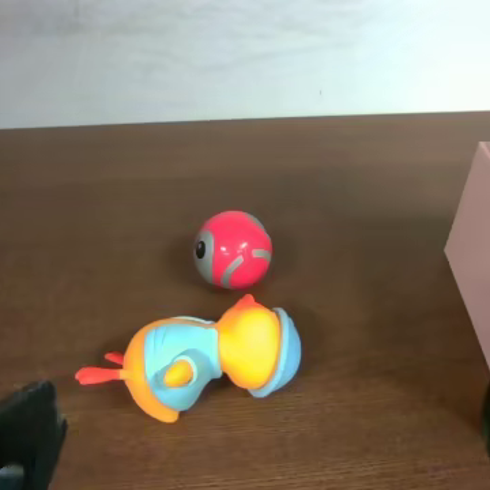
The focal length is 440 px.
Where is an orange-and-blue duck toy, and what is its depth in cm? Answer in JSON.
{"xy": [185, 349], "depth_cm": 23.7}
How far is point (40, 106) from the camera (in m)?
0.58
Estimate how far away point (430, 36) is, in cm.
57.7
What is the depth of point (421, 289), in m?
0.35
